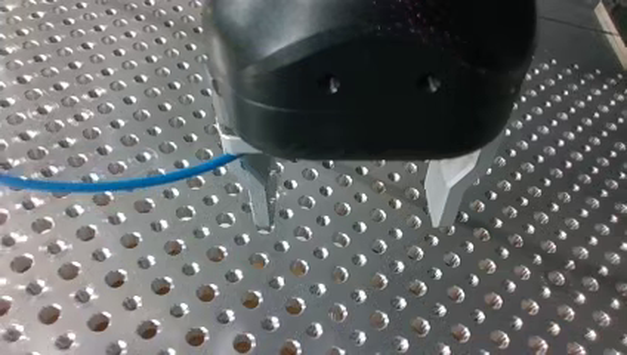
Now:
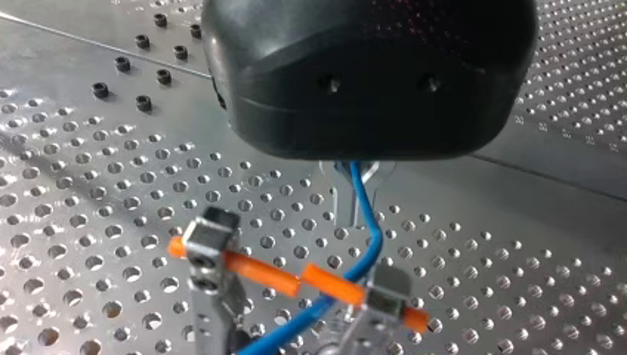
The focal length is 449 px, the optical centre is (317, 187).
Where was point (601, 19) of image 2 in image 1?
out of view
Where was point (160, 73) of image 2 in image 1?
out of view
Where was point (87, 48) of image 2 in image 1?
out of view
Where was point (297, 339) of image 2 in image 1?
hidden
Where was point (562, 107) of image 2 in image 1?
out of view
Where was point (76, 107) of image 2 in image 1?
out of view
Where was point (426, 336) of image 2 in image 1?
hidden
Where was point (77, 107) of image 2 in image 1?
out of view
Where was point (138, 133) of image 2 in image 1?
out of view
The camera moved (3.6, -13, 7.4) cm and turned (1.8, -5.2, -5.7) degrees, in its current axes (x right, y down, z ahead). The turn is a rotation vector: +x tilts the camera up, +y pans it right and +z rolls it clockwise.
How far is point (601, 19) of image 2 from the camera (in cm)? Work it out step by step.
Same point in image 1: out of view, so can't triangulate
Depth by eye: about 50.1 cm
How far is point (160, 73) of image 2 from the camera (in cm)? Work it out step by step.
Same point in image 1: out of view, so can't triangulate
Depth by eye: about 32.1 cm
